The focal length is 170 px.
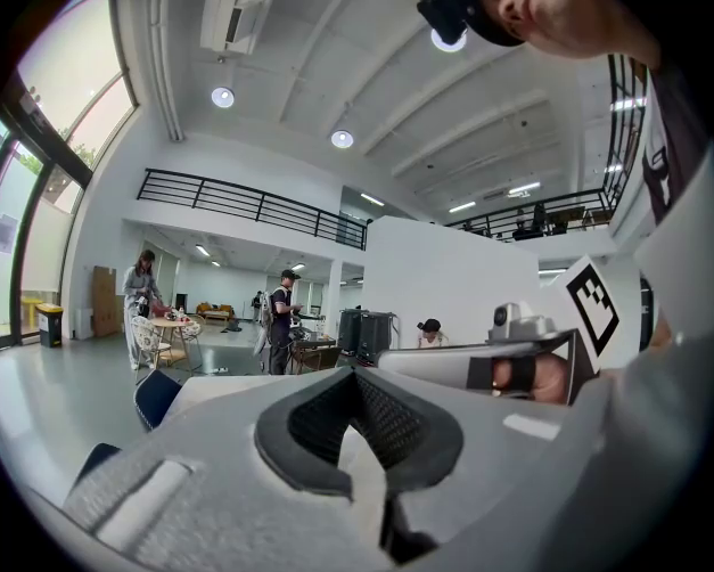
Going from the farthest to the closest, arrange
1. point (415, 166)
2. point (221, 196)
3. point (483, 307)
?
1. point (415, 166)
2. point (221, 196)
3. point (483, 307)

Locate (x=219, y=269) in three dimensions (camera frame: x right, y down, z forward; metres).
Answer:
(-5.632, -0.670, 5.914)

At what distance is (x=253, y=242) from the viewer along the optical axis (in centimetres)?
338.7

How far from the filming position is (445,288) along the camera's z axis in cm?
280.5

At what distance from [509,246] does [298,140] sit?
5576 mm

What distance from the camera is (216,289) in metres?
5.875

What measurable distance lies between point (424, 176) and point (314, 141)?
4022mm

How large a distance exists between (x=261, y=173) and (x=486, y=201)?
797.6 centimetres

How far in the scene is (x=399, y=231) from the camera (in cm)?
388.9

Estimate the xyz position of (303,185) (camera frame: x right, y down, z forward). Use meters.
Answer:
(-1.440, -2.727, 4.141)

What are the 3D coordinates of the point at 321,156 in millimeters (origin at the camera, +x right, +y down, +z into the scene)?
(-1031, -3815, 4310)

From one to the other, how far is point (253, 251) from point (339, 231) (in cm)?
242.6

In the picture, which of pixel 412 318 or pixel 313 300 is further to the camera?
pixel 313 300

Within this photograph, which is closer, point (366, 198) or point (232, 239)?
point (232, 239)

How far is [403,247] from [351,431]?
364.1 cm

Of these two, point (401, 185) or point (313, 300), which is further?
point (313, 300)

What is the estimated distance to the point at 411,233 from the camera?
3.574m

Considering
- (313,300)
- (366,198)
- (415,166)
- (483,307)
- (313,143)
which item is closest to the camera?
(483,307)

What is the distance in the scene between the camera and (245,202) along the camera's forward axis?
3334 mm

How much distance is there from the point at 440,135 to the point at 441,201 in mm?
3345

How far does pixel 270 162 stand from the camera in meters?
3.606

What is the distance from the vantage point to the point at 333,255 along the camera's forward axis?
4360mm

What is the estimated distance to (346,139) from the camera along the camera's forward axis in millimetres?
3298
